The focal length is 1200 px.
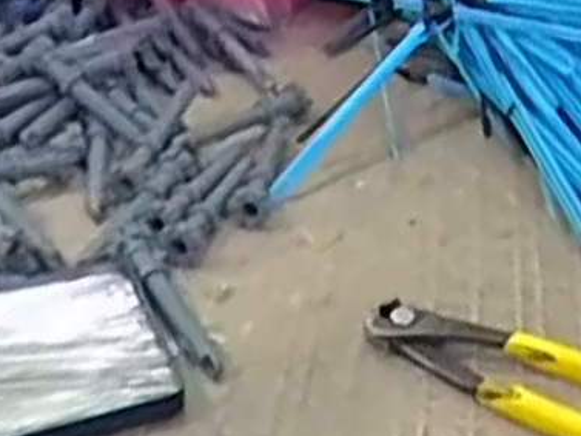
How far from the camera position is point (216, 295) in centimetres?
57.3

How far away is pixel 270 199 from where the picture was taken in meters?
0.633

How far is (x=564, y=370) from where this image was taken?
0.510 metres

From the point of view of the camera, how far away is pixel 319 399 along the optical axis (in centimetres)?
50.9

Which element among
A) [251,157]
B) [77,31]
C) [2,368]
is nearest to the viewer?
[2,368]

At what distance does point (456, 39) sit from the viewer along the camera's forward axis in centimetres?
71.3

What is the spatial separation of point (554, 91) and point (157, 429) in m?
0.301

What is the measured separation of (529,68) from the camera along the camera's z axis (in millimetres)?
672

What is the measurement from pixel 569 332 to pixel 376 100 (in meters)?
0.214

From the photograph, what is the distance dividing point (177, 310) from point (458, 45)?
0.867 ft

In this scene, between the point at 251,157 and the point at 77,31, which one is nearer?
the point at 251,157

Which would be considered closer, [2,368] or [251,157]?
[2,368]

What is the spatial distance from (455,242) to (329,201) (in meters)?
0.074

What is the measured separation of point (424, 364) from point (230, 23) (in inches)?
14.16

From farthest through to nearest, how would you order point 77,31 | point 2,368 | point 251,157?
point 77,31, point 251,157, point 2,368

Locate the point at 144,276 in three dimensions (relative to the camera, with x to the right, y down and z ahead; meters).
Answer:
(-0.067, 0.026, 0.565)

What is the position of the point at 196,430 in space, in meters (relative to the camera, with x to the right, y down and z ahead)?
(-0.037, 0.085, 0.497)

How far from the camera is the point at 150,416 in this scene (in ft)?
1.651

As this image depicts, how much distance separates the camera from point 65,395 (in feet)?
1.667

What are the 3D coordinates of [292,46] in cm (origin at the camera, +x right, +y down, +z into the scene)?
(0.1, -11.9, 83.3)

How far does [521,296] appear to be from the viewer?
57.4 centimetres

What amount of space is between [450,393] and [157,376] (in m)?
0.122
